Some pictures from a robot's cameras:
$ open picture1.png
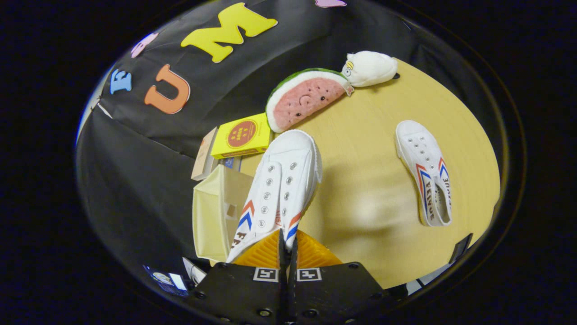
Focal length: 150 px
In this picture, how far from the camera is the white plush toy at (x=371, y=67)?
0.271m, roughly.
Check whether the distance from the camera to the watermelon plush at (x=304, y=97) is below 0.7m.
Yes
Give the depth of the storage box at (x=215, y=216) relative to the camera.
Estimated at 0.401m.
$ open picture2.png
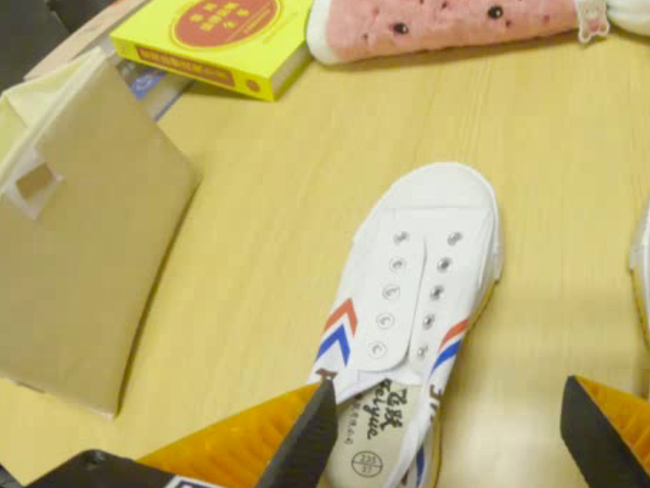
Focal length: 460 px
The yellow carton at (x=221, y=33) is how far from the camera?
It's about 0.476m away.
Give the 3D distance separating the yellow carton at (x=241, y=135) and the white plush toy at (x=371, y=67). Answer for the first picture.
Estimated: 0.520m.
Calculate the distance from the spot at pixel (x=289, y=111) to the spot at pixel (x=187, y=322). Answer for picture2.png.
Close to 0.248m.
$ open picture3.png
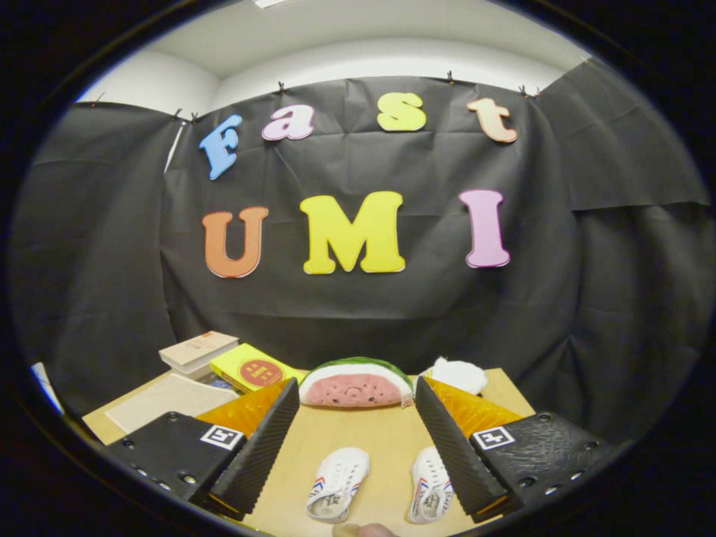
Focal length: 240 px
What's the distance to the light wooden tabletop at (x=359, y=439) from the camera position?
Its depth is about 0.386m.
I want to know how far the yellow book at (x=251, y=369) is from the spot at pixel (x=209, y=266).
They're about 0.591m apart.
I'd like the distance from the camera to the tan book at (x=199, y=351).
About 0.599m from the camera.
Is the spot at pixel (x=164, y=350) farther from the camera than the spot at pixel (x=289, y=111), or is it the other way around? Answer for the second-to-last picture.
The spot at pixel (x=289, y=111), it's more distant.
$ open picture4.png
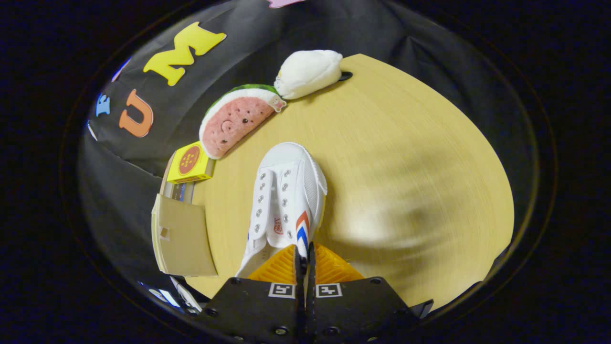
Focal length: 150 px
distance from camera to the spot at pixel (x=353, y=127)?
About 0.249m.
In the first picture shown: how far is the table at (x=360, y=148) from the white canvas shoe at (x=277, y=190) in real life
Around 0.257m, point to point.
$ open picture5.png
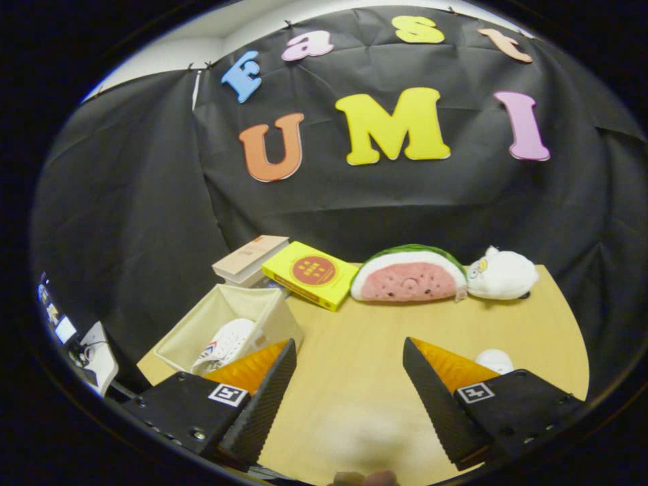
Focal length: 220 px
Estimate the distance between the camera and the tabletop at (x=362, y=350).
Roughly 0.388m from the viewpoint.
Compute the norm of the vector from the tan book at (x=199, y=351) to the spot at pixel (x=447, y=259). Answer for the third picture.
0.899m
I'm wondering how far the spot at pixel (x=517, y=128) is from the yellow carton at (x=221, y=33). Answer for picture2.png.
~0.362m
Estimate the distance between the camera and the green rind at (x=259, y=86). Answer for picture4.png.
It's about 0.332m away.
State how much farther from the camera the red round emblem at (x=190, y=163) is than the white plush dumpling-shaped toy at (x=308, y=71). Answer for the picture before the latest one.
Close to 0.183m.
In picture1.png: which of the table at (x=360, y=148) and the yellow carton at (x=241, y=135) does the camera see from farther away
Farther: the yellow carton
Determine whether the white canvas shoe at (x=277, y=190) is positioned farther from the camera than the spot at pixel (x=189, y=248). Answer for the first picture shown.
No
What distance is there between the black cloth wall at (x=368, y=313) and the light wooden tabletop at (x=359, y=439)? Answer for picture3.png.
That's roughly 0.496m.
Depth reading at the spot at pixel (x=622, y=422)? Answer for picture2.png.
It's about 0.099m away.
